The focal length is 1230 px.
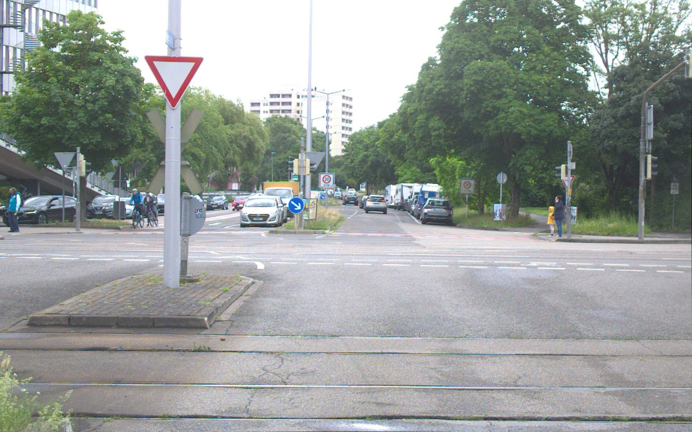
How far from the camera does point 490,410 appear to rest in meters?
8.91

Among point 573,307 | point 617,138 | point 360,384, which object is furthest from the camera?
point 617,138

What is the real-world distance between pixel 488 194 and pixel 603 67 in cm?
1695

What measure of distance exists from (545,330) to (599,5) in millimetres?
60131

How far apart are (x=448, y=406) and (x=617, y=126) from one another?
53.8 metres

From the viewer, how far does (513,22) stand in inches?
2619

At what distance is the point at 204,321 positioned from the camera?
1368cm

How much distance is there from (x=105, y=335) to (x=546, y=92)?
54.6 meters

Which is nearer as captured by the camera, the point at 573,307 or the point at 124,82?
the point at 573,307

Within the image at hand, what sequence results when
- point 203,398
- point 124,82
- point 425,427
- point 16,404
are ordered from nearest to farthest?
point 16,404
point 425,427
point 203,398
point 124,82

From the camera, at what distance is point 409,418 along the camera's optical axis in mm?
8416

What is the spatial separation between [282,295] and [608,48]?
5515cm

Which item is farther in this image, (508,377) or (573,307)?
(573,307)

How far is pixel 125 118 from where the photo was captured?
51.3m

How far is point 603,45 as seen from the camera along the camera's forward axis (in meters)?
73.4

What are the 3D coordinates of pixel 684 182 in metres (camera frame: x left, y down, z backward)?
(-17.10, -1.46, -61.87)

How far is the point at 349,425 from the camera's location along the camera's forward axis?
321 inches

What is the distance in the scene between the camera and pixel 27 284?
17931 mm

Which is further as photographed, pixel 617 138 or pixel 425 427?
pixel 617 138

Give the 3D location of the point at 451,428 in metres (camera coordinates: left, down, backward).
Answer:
(-0.70, 1.41, -8.07)

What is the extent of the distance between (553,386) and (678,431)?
2.05 meters

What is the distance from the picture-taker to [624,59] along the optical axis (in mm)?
69800

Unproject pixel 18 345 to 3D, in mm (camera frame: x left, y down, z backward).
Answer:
(3168, 1300, -12043)
